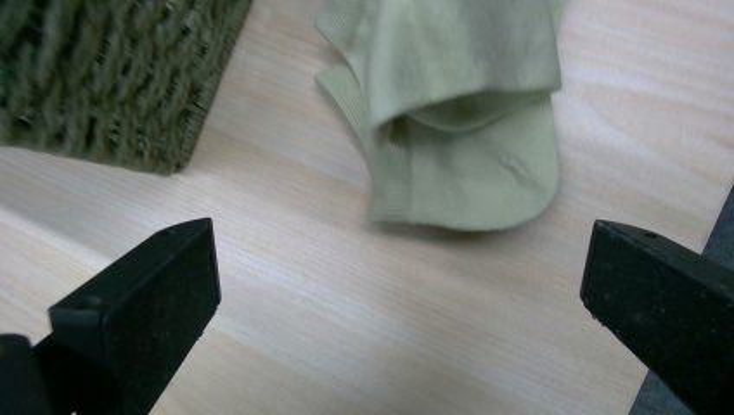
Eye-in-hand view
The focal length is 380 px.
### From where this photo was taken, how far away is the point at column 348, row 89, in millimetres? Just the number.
150

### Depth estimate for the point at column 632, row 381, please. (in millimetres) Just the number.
132

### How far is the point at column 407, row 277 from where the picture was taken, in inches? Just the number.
5.8

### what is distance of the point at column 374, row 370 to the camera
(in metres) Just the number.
0.149

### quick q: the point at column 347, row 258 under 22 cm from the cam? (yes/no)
Yes.

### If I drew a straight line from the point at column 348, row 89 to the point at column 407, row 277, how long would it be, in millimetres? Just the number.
78

